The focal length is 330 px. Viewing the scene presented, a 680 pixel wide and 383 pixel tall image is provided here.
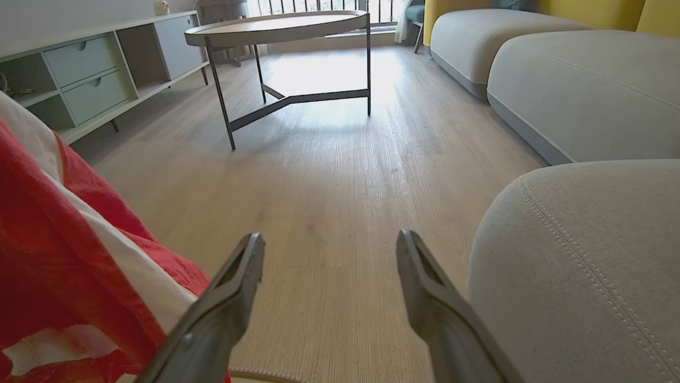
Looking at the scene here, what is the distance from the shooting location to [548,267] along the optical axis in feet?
1.132

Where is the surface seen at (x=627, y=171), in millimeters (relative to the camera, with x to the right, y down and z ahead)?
(337, -23, 394)

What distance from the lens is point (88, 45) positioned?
1.370m

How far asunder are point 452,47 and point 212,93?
1.595 metres

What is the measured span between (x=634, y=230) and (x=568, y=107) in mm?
757

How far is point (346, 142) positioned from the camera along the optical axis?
4.609ft

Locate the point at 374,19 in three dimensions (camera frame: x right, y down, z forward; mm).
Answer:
(358, -1758, 3388)

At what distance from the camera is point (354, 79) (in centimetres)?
223.6

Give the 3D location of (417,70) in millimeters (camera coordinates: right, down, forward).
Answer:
(548, -853, 2348)

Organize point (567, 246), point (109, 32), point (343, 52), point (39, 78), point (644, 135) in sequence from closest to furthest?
point (567, 246), point (644, 135), point (39, 78), point (109, 32), point (343, 52)

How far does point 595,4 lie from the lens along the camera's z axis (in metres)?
1.536

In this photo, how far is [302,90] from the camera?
6.889 ft

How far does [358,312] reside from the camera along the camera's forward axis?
68.8 cm

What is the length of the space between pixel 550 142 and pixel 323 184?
707 mm

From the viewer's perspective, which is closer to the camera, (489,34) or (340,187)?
(340,187)

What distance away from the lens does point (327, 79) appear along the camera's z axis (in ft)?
7.521

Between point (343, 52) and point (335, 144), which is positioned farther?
point (343, 52)

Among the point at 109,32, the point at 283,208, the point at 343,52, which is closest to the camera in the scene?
the point at 283,208

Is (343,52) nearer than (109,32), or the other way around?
(109,32)

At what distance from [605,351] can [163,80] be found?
2.267 meters

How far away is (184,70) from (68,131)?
3.244 ft

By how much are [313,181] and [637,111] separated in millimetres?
855

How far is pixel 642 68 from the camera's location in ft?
2.544
